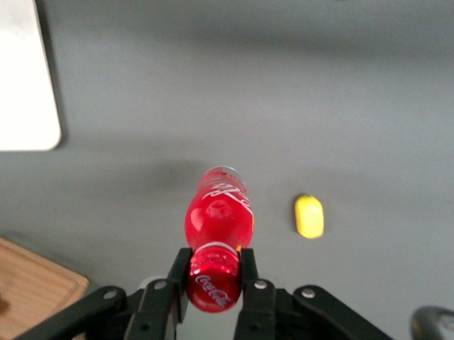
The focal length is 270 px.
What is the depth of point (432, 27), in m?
0.432
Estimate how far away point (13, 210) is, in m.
0.529
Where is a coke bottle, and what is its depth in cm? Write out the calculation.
Pixel: (220, 217)
Opposite edges: (186, 239), (250, 239)
Apparent span = 250 − 186 = 64 px
Real span ≈ 4.1 cm
Depth = focal length × real span / apparent span = 270 × 4.1 / 64 = 17.3 cm
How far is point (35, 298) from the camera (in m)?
0.485
